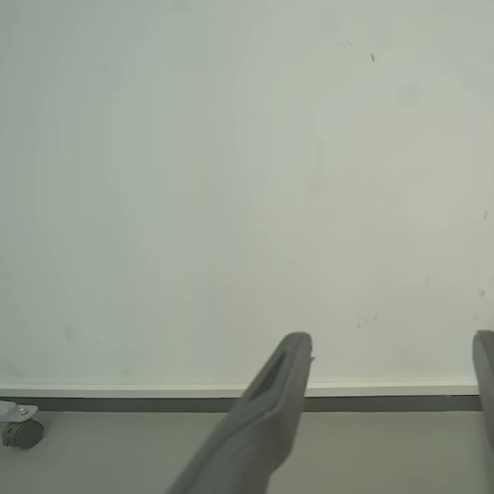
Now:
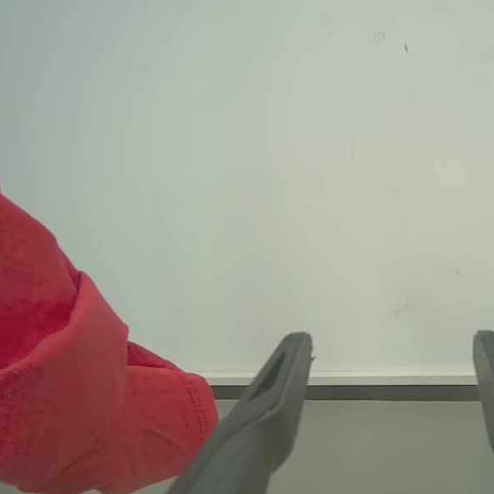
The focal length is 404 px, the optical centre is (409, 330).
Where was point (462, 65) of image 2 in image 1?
[429, 76]
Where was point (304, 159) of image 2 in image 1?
[269, 166]
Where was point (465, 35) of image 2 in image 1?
[432, 47]
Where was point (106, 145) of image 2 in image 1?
[60, 147]
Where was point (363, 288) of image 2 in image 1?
[330, 298]
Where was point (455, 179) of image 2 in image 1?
[423, 190]
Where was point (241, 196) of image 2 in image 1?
[204, 202]
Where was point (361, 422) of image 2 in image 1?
[328, 434]
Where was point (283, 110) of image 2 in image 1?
[247, 115]
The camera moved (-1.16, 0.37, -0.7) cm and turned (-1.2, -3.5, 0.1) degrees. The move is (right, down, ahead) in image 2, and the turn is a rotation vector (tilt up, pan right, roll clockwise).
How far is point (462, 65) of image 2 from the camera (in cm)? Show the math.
Match in image 1: (429, 76)
Lens distortion: small
With the camera's turn undone = (429, 76) rotated by (1.2, 3.5, -0.1) degrees = (454, 63)
Disparity in x = 454 − 462 = -8 px, too small to triangulate
Estimated depth ≈ 49.2 cm
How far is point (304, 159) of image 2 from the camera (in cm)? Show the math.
Match in image 1: (269, 166)
Lens distortion: small
With the camera's turn undone = (269, 166) rotated by (1.2, 3.5, -0.1) degrees = (295, 160)
Disparity in x = 295 − 304 = -9 px, too small to triangulate
Estimated depth ≈ 57.1 cm
